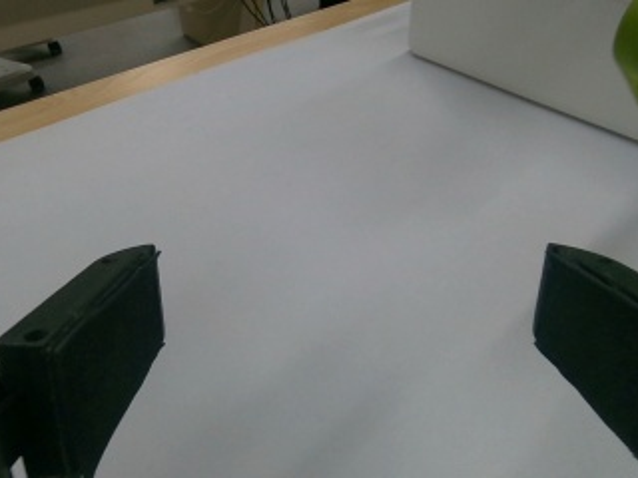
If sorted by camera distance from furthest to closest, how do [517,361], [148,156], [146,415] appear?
[148,156] > [517,361] > [146,415]

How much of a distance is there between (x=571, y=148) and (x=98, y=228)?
0.341 meters

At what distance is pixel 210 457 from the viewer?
6.81 inches

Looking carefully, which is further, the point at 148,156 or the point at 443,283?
the point at 148,156

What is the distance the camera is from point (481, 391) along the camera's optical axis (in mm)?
197

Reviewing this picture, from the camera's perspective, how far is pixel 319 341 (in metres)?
0.212

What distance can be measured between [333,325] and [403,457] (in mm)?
67

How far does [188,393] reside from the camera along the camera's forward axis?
0.191m

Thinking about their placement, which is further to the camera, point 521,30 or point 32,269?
point 521,30

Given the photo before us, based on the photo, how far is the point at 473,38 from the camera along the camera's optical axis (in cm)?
38.1

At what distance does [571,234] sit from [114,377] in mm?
273

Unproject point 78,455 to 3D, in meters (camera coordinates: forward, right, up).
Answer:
(0.065, -0.037, -0.033)

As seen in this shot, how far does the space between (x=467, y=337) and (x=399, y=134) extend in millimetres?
183

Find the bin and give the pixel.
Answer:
[539, 64]

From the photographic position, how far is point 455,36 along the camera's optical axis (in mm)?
393

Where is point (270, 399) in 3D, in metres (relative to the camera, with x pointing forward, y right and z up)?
(0.191, -0.022, -0.071)

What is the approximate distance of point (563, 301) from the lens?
89 mm

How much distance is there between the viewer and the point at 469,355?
209 mm
